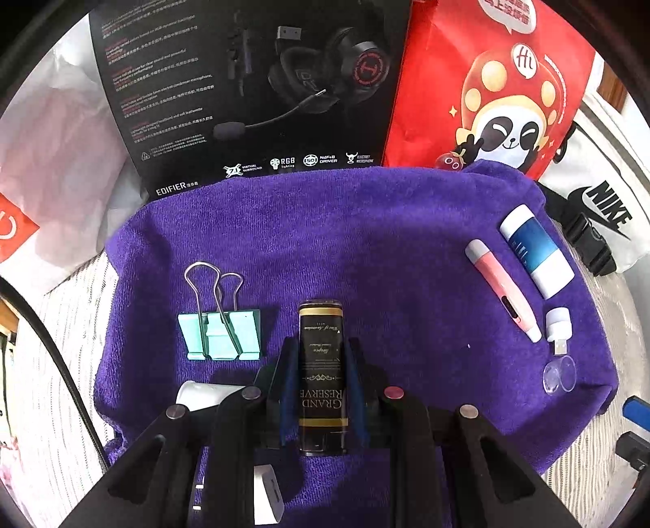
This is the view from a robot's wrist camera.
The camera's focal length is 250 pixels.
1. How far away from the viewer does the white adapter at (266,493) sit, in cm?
7.1 cm
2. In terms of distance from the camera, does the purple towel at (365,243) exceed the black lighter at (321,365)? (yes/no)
yes
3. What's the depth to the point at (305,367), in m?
0.109 m
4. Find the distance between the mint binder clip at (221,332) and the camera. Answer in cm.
11.4 cm
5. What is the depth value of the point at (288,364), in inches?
3.8 in
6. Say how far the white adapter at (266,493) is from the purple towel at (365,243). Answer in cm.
14.9 cm
